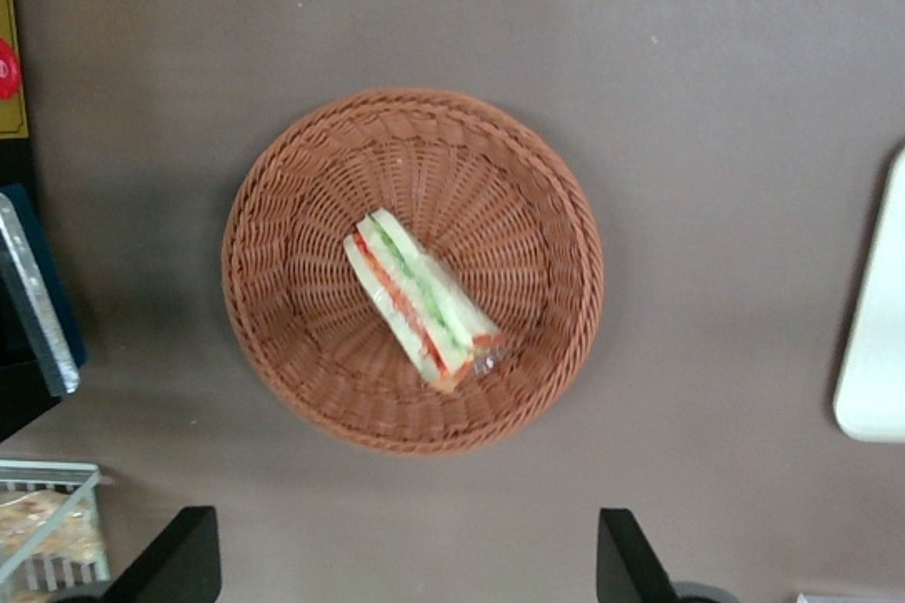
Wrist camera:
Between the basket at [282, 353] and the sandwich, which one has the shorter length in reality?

the sandwich

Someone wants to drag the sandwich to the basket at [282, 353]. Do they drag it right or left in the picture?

left

